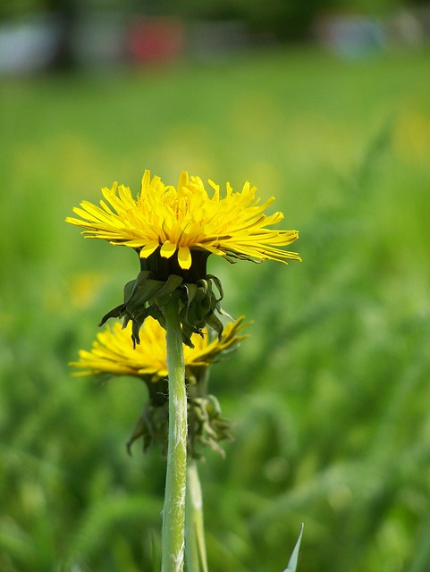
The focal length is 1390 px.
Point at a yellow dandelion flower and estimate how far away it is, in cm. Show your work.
Pixel: (186, 221)
Endpoints: (73, 210), (297, 233)
Span in the image = sqrt((297 - 73)^2 + (233 - 210)^2) = 225 px
Real span ≈ 4.2 cm
Depth = focal length * real span / span in the image = 1390 * 4.2 / 225 = 25.9 cm
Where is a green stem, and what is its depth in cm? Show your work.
Pixel: (174, 447)
Endpoints: (174, 299), (174, 570)
Span in the image = 570 - 299 = 271 px
Real span ≈ 5.1 cm
Depth = focal length * real span / span in the image = 1390 * 5.1 / 271 = 26.2 cm
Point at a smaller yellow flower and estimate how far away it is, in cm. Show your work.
Pixel: (152, 351)
Endpoints: (70, 364), (245, 337)
Span in the image = sqrt((245 - 70)^2 + (364 - 337)^2) = 177 px
Real span ≈ 3.7 cm
Depth = focal length * real span / span in the image = 1390 * 3.7 / 177 = 29.1 cm
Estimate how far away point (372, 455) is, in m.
0.433
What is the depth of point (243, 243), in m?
0.261
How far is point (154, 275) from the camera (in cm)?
26.6
